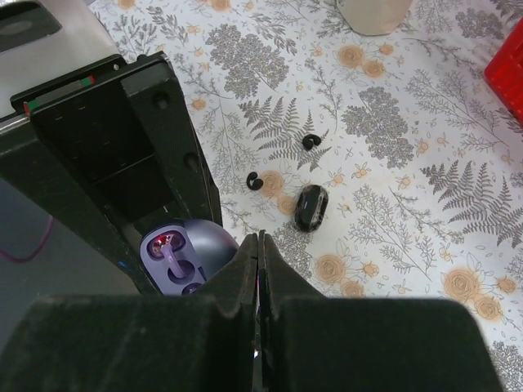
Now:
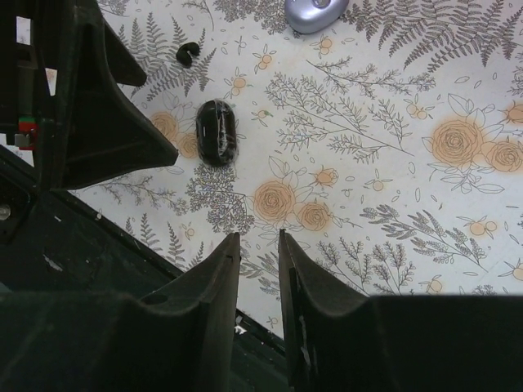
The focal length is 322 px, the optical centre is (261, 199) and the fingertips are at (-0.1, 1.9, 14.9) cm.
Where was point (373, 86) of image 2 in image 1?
[424, 224]
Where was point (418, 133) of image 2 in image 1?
[440, 268]
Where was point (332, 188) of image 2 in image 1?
[371, 278]
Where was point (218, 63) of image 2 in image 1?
[329, 158]
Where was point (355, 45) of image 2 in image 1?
[423, 192]
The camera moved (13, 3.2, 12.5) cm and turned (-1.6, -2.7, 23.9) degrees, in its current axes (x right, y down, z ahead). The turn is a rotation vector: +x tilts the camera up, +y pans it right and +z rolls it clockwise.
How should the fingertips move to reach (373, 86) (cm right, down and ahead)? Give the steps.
In image 1: (424, 224)
Lens distortion: small
Corrected for the turn = (424, 224) rotated by (1.6, 2.7, -23.9) degrees = (437, 143)
Disparity in x = 437 − 373 = 64 px
Pixels from centre = 437 − 261 = 176 px
Depth = (focal length × move right − pixels from centre × move ahead) ÷ disparity = (322 × 13 − 176 × 12.5) ÷ 64 = (4186 − 2200) ÷ 64 = 1986 ÷ 64 = 31.0 cm
Right of the camera ≈ 10.8 cm
Down from the camera ≈ -11.1 cm
From the fingertips = (right, down, depth) − fingertips = (10.8, -11.1, 31.0) − (-0.1, 1.9, 14.9) = (10.9, -13.0, 16.1) cm
Between the fingers? no
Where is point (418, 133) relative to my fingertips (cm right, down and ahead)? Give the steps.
In image 1: (440, 268)
Lens distortion: small
Corrected for the turn = (440, 268) rotated by (1.6, 2.7, -23.9) degrees = (471, 177)
Disparity in x = 471 − 418 = 53 px
Pixels from centre = 471 − 261 = 210 px
Depth = (focal length × move right − pixels from centre × move ahead) ÷ disparity = (322 × 13 − 210 × 12.5) ÷ 53 = (4186 − 2625) ÷ 53 = 1561 ÷ 53 = 29.5 cm
Right of the camera ≈ 14.6 cm
Down from the camera ≈ -6.1 cm
From the fingertips = (right, down, depth) − fingertips = (14.6, -6.1, 29.5) − (-0.1, 1.9, 14.9) = (14.7, -8.0, 14.6) cm
Between the fingers? no
